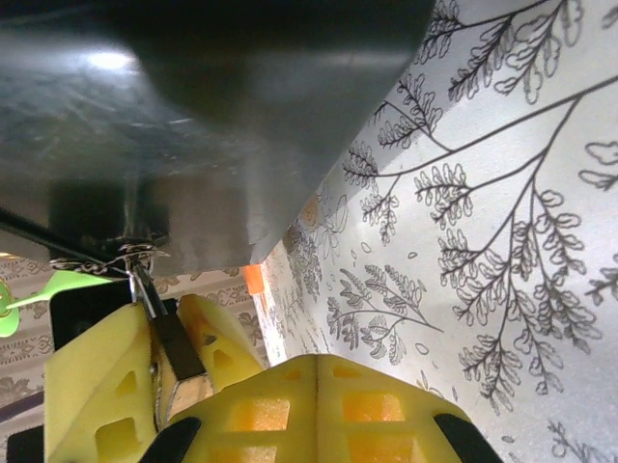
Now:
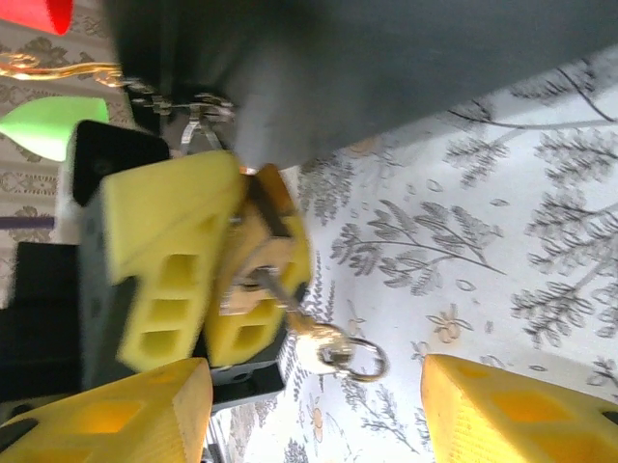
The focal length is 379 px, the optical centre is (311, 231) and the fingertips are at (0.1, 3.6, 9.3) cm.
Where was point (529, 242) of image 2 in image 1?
[447, 293]
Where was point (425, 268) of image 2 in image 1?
[389, 334]
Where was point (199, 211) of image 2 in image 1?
[110, 378]
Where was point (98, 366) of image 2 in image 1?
out of view
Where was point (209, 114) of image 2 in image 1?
[139, 258]
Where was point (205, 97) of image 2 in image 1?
[125, 249]
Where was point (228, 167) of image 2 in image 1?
[132, 321]
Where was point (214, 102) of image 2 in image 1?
[137, 249]
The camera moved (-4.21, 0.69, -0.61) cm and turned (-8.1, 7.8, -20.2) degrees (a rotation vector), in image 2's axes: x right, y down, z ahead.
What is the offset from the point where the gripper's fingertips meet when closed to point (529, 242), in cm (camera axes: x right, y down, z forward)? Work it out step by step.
In image 1: (447, 293)
Lens distortion: small
With the camera's turn undone = (447, 293) rotated by (8.1, -7.8, 20.2) degrees = (371, 271)
Shift in x = 371 - 529 = -158 px
Pixels from centre = 371 - 311 = 60 px
Depth = (focal length * move right - pixels from centre * move ahead) / shift = (379 * (-4.21) - 60 * (-0.61)) / (-158) = (-1595.59 - (-36.6)) / (-158) = -1558.99 / (-158) = 9.9 cm
Right of the camera = (x - centre x) * depth / focal length = (529 - 311) * 9.9 / 379 = 5.7 cm
Down from the camera = (y - centre y) * depth / focal length = (242 - 231) * 9.9 / 379 = 0.3 cm
From the fingertips = (right, down, depth) - fingertips = (5.7, 0.3, 9.9) - (0.1, 3.6, 9.3) = (5.6, -3.3, 0.6) cm
Would the fingertips close on that exact spot? no
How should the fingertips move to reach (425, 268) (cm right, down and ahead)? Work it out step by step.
In image 1: (389, 334)
Lens distortion: small
With the camera's turn undone = (389, 334) rotated by (8.1, -7.8, 20.2) degrees = (307, 289)
Shift in x = 307 - 425 = -118 px
Pixels from centre = 307 - 311 = -4 px
Depth = (focal length * move right - pixels from centre * move ahead) / shift = (379 * (-4.21) - (-4) * (-0.61)) / (-118) = (-1595.59 - 2.44) / (-118) = -1598.03 / (-118) = 13.5 cm
Right of the camera = (x - centre x) * depth / focal length = (425 - 311) * 13.5 / 379 = 4.1 cm
Down from the camera = (y - centre y) * depth / focal length = (268 - 231) * 13.5 / 379 = 1.3 cm
From the fingertips = (right, down, depth) - fingertips = (4.1, 1.3, 13.5) - (0.1, 3.6, 9.3) = (4.0, -2.3, 4.2) cm
Would the fingertips close on that exact spot? no
